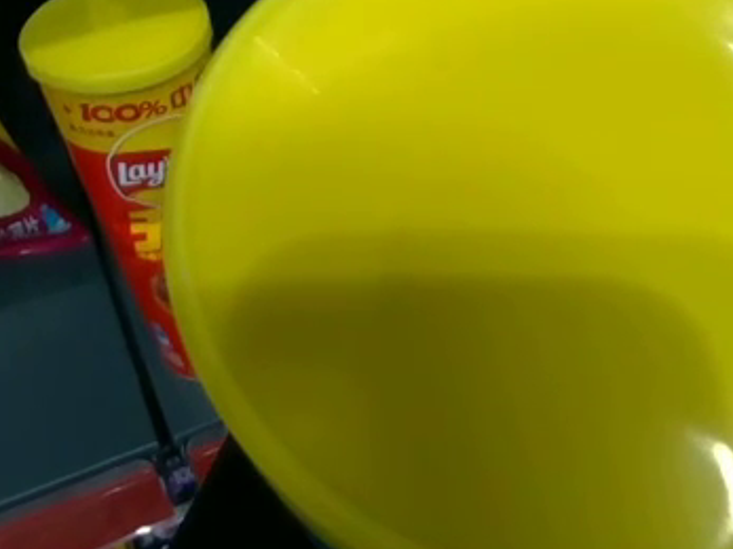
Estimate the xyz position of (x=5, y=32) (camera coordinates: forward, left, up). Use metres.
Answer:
(0.491, 0.242, 0.162)

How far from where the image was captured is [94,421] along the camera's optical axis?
39.0cm

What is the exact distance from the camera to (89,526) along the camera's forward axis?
371mm

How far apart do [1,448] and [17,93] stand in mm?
272

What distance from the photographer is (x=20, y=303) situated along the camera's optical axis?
441mm

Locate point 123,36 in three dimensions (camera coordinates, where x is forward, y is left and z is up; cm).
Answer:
(26.7, 8.9, 8.7)

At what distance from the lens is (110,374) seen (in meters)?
0.41

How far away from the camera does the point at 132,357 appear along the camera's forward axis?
1.369ft

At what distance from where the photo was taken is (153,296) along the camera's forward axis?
348 mm

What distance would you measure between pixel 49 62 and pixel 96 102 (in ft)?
0.07

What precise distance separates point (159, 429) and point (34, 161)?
251 mm

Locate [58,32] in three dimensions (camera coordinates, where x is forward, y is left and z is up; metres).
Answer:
(0.267, 0.112, 0.088)

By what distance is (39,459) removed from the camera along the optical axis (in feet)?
1.23

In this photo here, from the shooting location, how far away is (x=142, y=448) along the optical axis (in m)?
0.38

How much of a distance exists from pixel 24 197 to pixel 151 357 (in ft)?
0.45

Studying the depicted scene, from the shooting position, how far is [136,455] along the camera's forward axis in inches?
14.89

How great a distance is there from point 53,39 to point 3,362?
0.743 ft
